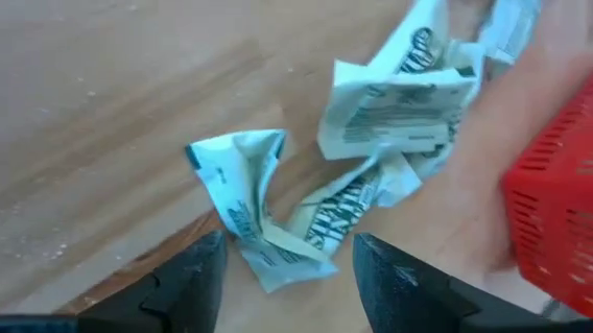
How far ahead along the tool axis is the red basket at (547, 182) from the TCP?
(A) 22 cm
(B) 6 cm
(C) 11 cm

(B)

Align with the red basket: left or right?
(A) right
(B) left

(A)

